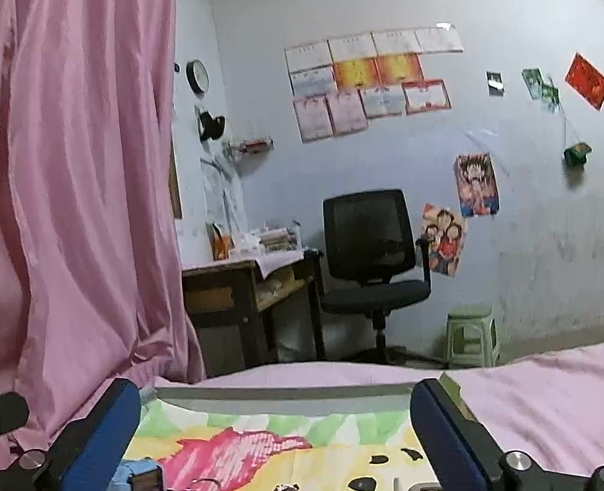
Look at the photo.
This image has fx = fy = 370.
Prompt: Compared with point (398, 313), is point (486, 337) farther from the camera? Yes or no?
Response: No

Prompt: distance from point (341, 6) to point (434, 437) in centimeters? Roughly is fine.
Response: 265 cm

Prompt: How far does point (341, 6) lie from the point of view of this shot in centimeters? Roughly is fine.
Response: 212 cm

